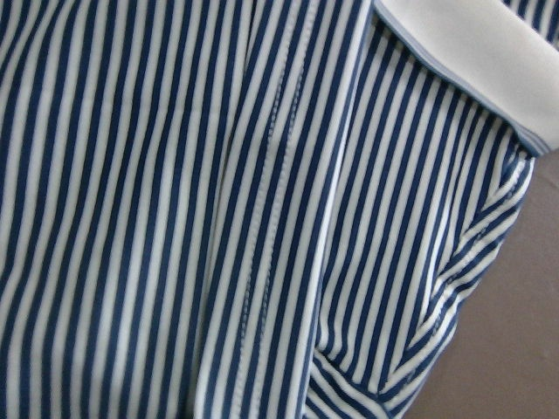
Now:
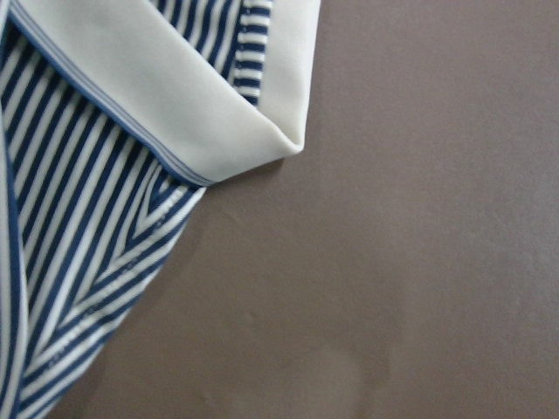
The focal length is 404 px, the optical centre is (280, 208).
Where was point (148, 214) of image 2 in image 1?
[500, 186]
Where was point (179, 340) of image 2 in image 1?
[527, 303]
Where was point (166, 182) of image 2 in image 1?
[513, 154]
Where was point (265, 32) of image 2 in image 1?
out of view
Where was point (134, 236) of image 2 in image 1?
[483, 208]
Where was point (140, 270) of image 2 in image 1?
[491, 239]
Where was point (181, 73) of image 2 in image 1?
[522, 49]
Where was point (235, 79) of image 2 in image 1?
out of view
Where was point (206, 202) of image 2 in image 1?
[538, 171]
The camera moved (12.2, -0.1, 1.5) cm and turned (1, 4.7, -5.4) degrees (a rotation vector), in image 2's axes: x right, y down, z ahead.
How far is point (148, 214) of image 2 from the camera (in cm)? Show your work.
Same point in image 1: (500, 186)
Lens distortion: small
With the camera's turn undone = (500, 186) rotated by (-1, -4.7, 5.4) degrees = (459, 212)
Disparity in x = 459 − 148 = 311 px
Pixels from centre = 459 − 280 = 179 px
Depth = (focal length × move right − pixels from centre × move ahead) / disparity = (404 × 12.2 − 179 × 1.5) / 311 = (4928.8 − 268.5) / 311 = 4660.3 / 311 = 15.0 cm
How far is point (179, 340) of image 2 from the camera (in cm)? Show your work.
Same point in image 1: (527, 303)
Lens distortion: small
With the camera's turn undone = (527, 303) rotated by (-1, -4.7, 5.4) degrees = (475, 327)
Disparity in x = 475 − 179 = 296 px
Pixels from centre = 475 − 280 = 195 px
Depth = (focal length × move right − pixels from centre × move ahead) / disparity = (404 × 12.2 − 195 × 1.5) / 296 = (4928.8 − 292.5) / 296 = 4636.3 / 296 = 15.7 cm
